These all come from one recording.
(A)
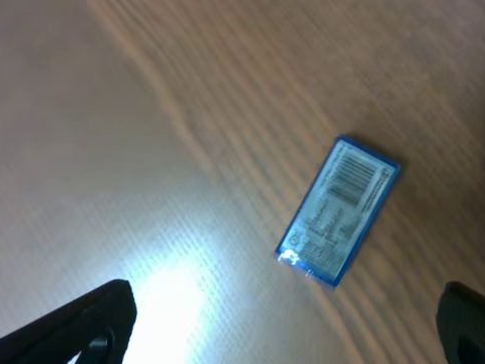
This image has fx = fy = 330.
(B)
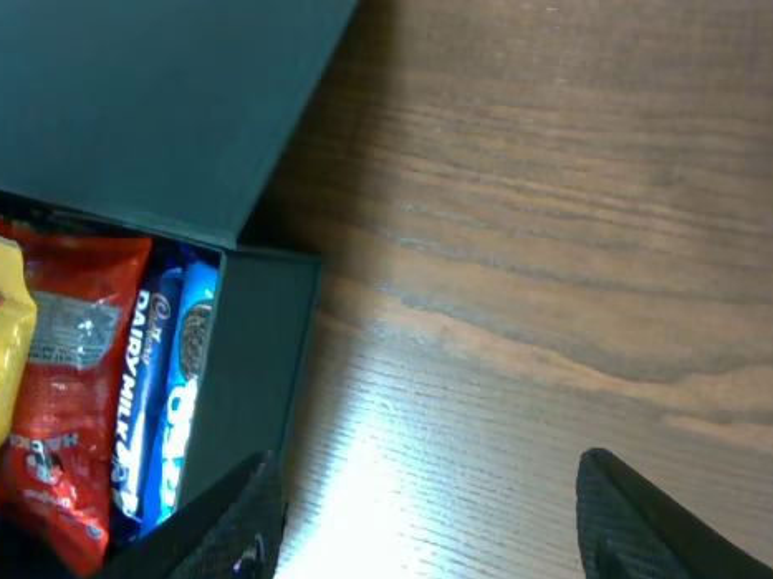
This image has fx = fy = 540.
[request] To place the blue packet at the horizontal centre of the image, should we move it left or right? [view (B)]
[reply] Right
